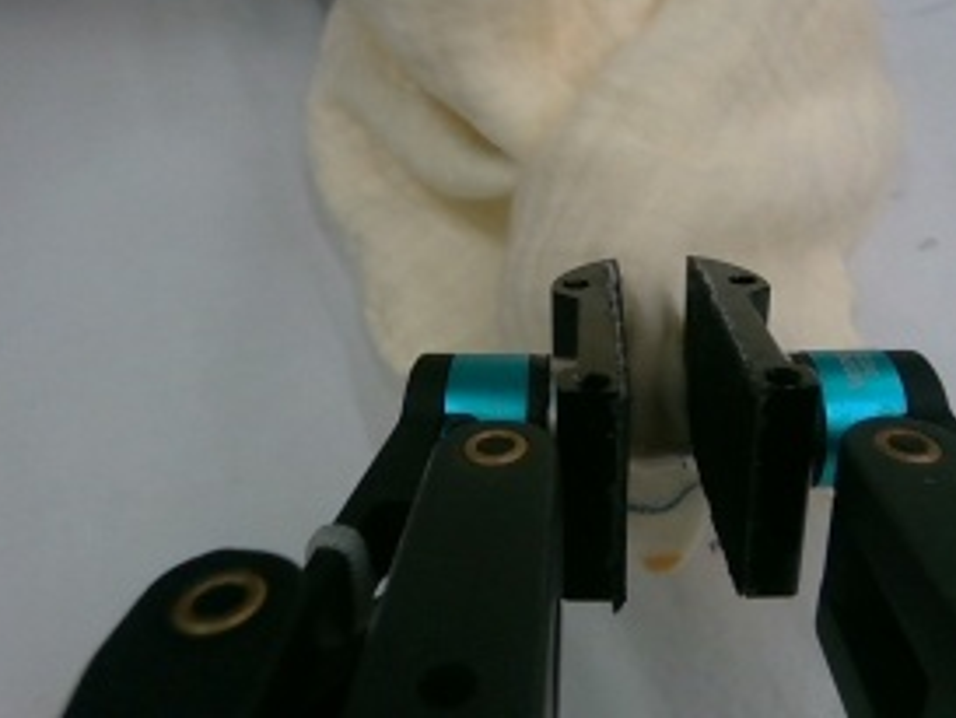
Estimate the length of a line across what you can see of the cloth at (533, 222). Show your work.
Real size ≈ 11.4 cm
Endpoints: (337, 222), (863, 222)
Apparent size = 863 - 337 = 526 px
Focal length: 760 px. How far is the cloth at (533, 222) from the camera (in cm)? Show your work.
Distance from the camera = focal length · real size / apparent size = 760 · 11.4 / 526 = 16.5 cm
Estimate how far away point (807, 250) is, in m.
0.15
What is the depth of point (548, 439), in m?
0.07
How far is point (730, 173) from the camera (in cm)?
13.9
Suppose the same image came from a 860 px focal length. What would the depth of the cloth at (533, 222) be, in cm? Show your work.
Distance from the camera = focal length · real size / apparent size = 860 · 11.4 / 526 = 18.6 cm
